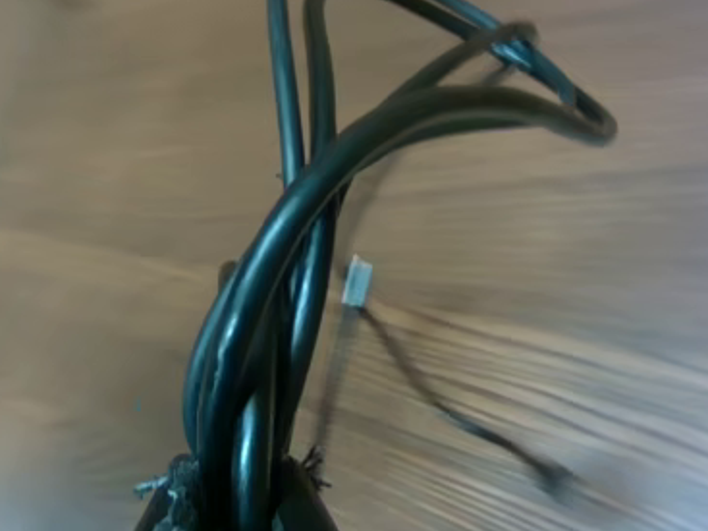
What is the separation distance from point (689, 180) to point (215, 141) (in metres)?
0.384

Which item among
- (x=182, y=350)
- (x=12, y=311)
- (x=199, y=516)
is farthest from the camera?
(x=12, y=311)

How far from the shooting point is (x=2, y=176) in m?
0.815

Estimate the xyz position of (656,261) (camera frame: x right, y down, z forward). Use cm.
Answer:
(14.7, -0.2, 33.3)

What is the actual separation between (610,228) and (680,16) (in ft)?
0.442

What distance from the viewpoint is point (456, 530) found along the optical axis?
1.072 ft

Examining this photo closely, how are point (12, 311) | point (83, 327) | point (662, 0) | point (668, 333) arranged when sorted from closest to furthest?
point (668, 333)
point (662, 0)
point (83, 327)
point (12, 311)

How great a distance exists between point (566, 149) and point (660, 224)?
0.235ft

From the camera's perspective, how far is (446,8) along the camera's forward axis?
0.484 m

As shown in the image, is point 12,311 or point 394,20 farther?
point 12,311

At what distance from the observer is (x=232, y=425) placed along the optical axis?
0.083m

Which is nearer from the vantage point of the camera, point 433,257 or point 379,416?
point 379,416

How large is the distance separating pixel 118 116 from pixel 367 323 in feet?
1.503

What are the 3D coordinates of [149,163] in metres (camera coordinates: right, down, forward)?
(-0.210, -0.105, 0.620)

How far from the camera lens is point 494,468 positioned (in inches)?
13.01

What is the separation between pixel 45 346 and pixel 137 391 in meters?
0.166

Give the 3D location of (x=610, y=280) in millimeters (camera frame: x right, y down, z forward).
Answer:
(128, 8, 341)

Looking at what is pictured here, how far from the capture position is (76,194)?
2.233 feet

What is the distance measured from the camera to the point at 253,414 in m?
0.084

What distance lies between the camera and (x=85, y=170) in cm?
69.1

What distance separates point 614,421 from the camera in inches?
12.32

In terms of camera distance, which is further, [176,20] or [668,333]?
[176,20]

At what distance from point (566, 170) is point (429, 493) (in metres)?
0.196
